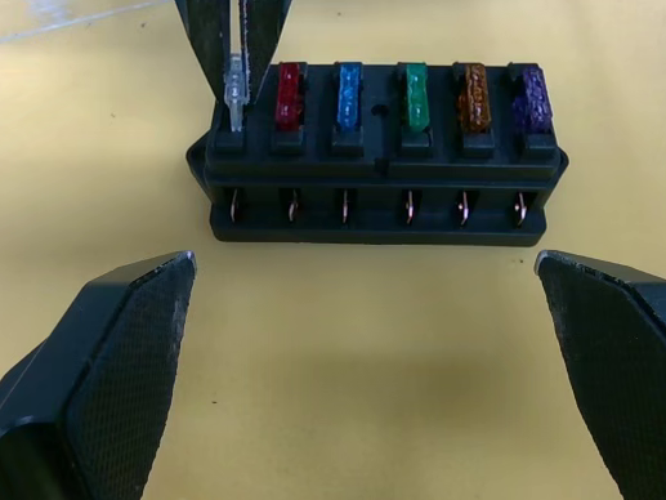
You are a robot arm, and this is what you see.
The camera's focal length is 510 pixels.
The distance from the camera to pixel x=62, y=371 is 2 inches.
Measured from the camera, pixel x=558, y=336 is 4 inches away.
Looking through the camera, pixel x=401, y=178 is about 5 inches away.
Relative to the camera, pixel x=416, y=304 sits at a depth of 6 inches.
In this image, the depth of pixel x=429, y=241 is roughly 6 inches.
